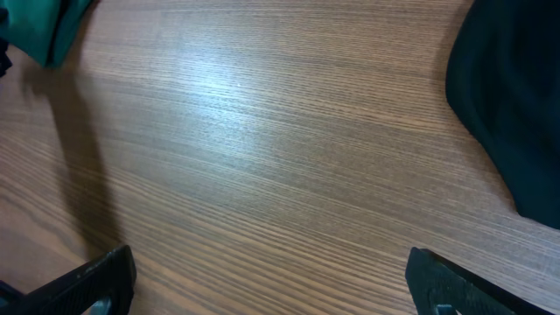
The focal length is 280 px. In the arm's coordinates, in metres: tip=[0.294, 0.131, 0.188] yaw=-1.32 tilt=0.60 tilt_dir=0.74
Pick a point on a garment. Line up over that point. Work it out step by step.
Garment: pixel (502, 81)
Where the gripper would land: (338, 209)
Gap right in the image ≈ 0.129 m
Gap up in the image ≈ 0.103 m
Image right, in the arm's axes = (cos(yaw), sin(yaw)) = (cos(-1.32), sin(-1.32)) = (0.248, -0.969)
Image up, in the arm's axes = (-sin(yaw), cos(yaw)) = (0.969, 0.248)
Move = gap right × image right + gap up × image up = 0.129 × (0.248, -0.969) + 0.103 × (0.969, 0.248) = (0.132, -0.099) m
Goal = tip + move = (0.294, 0.131) + (0.132, -0.099) = (0.426, 0.032) m
Length of the move = √(0.132² + (-0.099)²) = 0.165 m
Already lined up (within 0.02 m)? 0.165 ≥ 0.02, so no
